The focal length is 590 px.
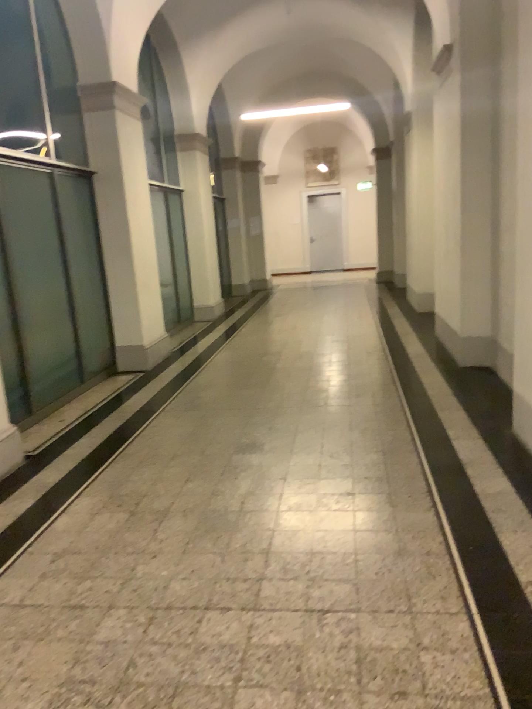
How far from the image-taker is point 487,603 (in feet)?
7.32

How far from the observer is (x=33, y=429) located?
4426 millimetres

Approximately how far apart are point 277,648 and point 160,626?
0.47 m

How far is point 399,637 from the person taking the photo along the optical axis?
2.09 metres

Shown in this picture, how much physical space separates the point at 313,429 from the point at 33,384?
2308 mm

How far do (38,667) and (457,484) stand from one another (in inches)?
87.8

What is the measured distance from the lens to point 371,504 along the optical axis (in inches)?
122

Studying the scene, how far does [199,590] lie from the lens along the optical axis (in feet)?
8.08

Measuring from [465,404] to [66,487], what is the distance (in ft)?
9.64

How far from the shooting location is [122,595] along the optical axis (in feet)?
8.09

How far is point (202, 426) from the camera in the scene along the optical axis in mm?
4523

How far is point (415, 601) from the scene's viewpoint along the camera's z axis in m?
2.29

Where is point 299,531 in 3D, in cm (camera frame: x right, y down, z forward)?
(17, 90, 286)

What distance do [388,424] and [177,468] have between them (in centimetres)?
157

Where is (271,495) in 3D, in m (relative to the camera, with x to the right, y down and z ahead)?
(0.04, 0.83, 3.27)

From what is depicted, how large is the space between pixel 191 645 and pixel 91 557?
0.86 metres

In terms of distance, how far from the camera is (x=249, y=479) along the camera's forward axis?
3.51m

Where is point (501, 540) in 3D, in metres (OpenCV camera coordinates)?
(1.06, 0.87, 2.63)
